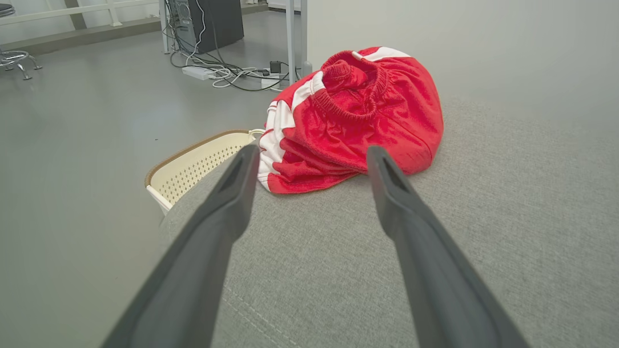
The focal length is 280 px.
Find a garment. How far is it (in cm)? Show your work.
Position in the image: (361, 104)
Edges: (265, 132), (439, 101)
Apparent span = √((439 − 265)² + (132 − 101)²) = 177 px
Actual span ≈ 19.8 cm
Distance = focal length × actual span / apparent span = 280 × 19.8 / 177 = 31.3 cm
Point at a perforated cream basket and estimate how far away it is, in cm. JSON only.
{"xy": [176, 174], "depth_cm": 68.6}
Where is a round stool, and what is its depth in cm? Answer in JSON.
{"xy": [9, 63], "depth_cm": 194.0}
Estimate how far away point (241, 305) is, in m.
0.21
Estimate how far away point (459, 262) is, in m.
0.06
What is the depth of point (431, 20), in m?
0.75
